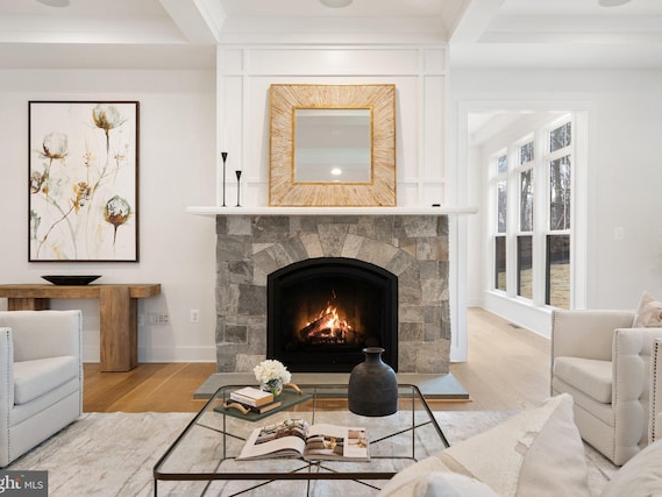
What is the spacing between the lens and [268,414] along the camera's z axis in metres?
2.03

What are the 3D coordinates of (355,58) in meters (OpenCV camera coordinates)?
(0.19, -1.46, 3.89)

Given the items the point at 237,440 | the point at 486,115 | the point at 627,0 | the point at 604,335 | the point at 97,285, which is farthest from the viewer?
the point at 486,115

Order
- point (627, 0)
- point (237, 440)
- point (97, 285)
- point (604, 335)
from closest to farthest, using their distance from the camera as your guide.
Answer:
point (237, 440) → point (604, 335) → point (627, 0) → point (97, 285)

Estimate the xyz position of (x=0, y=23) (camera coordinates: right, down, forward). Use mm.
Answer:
(-2465, -1676, 3821)

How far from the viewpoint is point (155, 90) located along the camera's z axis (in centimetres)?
441

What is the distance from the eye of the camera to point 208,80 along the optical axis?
4410mm

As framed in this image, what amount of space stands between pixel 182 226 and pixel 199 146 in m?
0.71

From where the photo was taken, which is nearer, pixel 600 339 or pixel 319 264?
pixel 600 339

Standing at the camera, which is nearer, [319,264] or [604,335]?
[604,335]

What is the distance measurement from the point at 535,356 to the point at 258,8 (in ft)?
12.2

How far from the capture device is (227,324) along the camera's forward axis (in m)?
3.86

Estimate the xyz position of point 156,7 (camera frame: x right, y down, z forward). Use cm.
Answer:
(-125, -172, 364)

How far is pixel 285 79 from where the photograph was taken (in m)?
3.89

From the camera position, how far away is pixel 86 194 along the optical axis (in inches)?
172

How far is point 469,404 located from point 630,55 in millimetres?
3051

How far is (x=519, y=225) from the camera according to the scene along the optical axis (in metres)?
6.71

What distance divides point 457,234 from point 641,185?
1.68 meters

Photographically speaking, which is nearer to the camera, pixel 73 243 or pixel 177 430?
pixel 177 430

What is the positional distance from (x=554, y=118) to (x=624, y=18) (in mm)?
1680

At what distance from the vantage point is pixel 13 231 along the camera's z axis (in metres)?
4.43

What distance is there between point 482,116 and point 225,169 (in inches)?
158

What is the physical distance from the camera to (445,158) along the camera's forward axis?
12.6 ft
